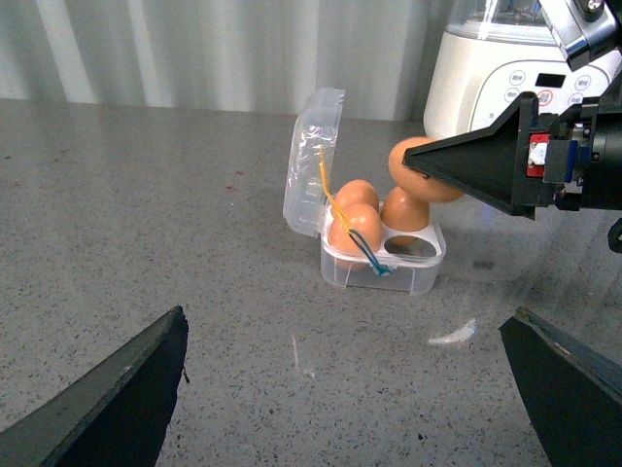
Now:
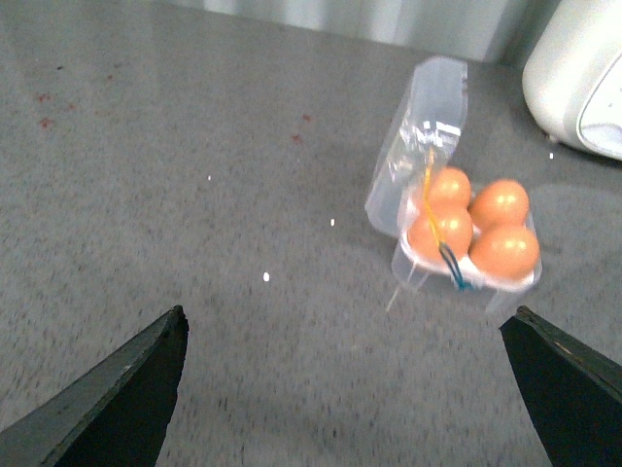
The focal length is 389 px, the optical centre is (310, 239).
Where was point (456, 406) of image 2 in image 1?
[387, 373]
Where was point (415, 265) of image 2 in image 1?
[336, 260]
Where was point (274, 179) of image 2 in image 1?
[210, 219]
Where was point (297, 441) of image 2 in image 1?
[234, 422]
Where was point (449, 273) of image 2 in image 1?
[367, 261]
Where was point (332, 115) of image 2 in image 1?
[263, 168]
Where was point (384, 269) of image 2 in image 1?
[314, 276]
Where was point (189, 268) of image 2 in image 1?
[127, 295]
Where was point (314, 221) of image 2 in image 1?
[247, 246]
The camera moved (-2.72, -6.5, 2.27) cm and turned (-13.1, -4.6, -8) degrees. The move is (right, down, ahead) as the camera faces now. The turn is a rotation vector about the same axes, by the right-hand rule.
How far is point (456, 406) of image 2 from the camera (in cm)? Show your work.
Match in image 1: (387, 373)
Lens distortion: small
Without the rotation = (387, 373) rotated by (13.1, 4.6, 8) degrees = (402, 292)
Shift in y = 292 - 406 = -114 px
Pixels from centre = 292 - 239 = 53 px
Depth = (focal length · move down - pixels from centre · move ahead) / shift = (389 · (-6.5) - 53 · 2.27) / (-114) = (-2528.5 - 120.31) / (-114) = -2648.81 / (-114) = 23.2 cm
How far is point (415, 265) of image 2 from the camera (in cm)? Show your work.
Match in image 1: (336, 260)
Lens distortion: small
Without the rotation = (336, 260) rotated by (13.1, 4.6, 8) degrees = (371, 176)
Shift in y = 176 - 265 = -89 px
Pixels from centre = 176 - 239 = -63 px
Depth = (focal length · move down - pixels from centre · move ahead) / shift = (389 · (-6.5) - (-63) · 2.27) / (-89) = (-2528.5 - (-143.01)) / (-89) = -2385.49 / (-89) = 26.8 cm
